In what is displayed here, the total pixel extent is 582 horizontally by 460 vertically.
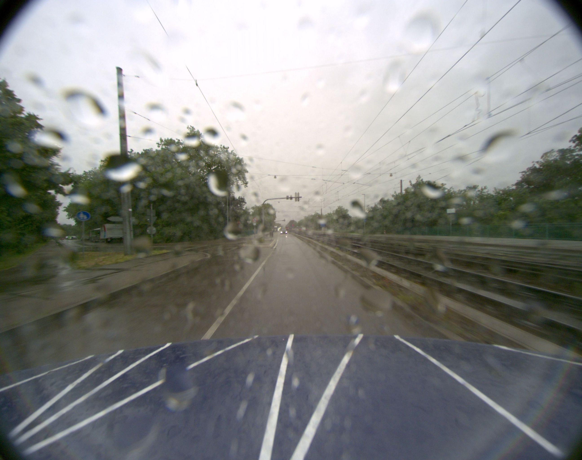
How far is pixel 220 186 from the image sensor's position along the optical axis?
3295cm

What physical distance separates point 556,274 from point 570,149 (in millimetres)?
34389

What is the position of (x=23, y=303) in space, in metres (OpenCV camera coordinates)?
(-6.32, 1.67, 4.80)

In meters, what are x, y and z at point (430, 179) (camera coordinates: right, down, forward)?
(21.97, -8.38, 32.55)

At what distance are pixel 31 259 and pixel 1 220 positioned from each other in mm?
6011

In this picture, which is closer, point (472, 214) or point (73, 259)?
point (73, 259)

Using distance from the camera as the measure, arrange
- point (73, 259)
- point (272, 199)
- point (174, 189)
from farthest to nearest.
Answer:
1. point (174, 189)
2. point (272, 199)
3. point (73, 259)

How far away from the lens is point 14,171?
38.6 feet

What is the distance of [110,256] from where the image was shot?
48.8 feet

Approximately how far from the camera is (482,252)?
10.6 meters

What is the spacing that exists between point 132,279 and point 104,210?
147 ft

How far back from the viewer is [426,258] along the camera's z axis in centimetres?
833

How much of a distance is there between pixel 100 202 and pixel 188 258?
143 feet

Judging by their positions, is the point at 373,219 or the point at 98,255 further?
the point at 373,219

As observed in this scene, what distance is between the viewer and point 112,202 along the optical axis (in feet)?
122

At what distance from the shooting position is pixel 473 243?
1515 cm

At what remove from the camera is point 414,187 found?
3969 cm

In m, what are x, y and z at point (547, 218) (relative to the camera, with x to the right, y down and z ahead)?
(28.18, -1.48, 22.60)

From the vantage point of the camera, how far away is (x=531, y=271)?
623 centimetres

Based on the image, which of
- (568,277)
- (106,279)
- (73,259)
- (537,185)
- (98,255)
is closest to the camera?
(568,277)

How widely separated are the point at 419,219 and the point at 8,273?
136 ft

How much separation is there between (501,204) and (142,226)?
5617 centimetres
